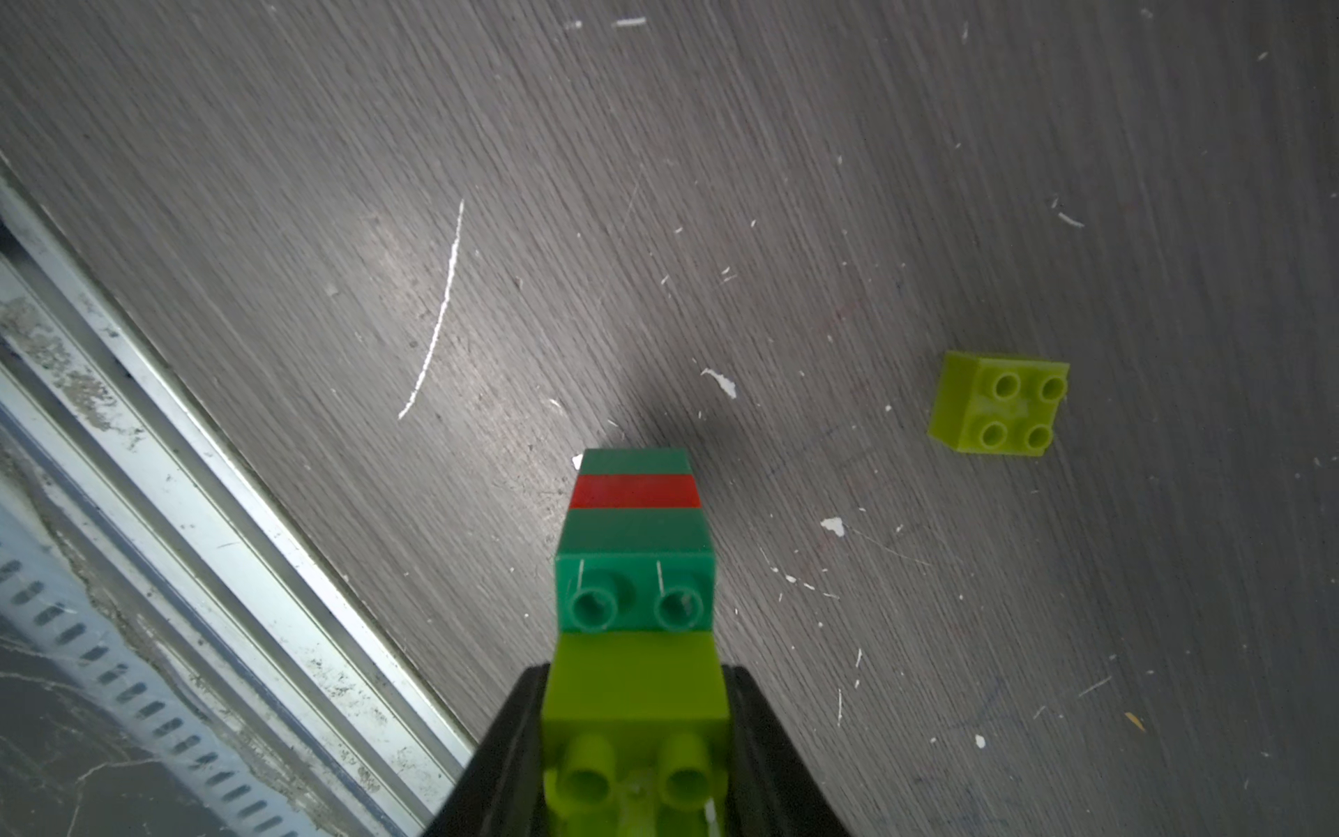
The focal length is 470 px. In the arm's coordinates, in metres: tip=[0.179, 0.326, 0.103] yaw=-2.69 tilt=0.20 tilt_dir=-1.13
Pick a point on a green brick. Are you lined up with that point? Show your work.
Green brick: at (997, 402)
Spot straight below the gripper: (650, 690)
Error right in the picture ~ 0.116 m
Error up in the picture ~ 0.040 m
Picture right, in the arm's axes = (cos(yaw), sin(yaw)) = (cos(-2.69), sin(-2.69)) = (-0.900, -0.436)
Picture up, in the arm's axes = (-sin(yaw), cos(yaw)) = (0.436, -0.900)
Move = error right * picture right + error up * picture up = 0.116 * (-0.900, -0.436) + 0.040 * (0.436, -0.900) = (-0.087, -0.087) m
Goal = tip + move = (0.179, 0.326) + (-0.087, -0.087) = (0.092, 0.239) m
Length of the move = sqrt((-0.087)**2 + (-0.087)**2) = 0.123 m
Lined up (within 0.02 m)? 0.123 >= 0.02, so no
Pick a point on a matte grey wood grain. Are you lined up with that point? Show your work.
Matte grey wood grain: at (253, 152)
Spot straight below the gripper: (650, 690)
Error right in the picture ~ -0.132 m
Error up in the picture ~ 0.113 m
Picture right, in the arm's axes = (cos(yaw), sin(yaw)) = (cos(-2.69), sin(-2.69)) = (-0.900, -0.436)
Picture up, in the arm's axes = (-sin(yaw), cos(yaw)) = (0.436, -0.900)
Move = error right * picture right + error up * picture up = -0.132 * (-0.900, -0.436) + 0.113 * (0.436, -0.900) = (0.168, -0.044) m
Goal = tip + move = (0.179, 0.326) + (0.168, -0.044) = (0.347, 0.282) m
Length of the move = sqrt(0.168**2 + (-0.044)**2) = 0.174 m
Lined up (within 0.02 m)? 0.174 >= 0.02, so no
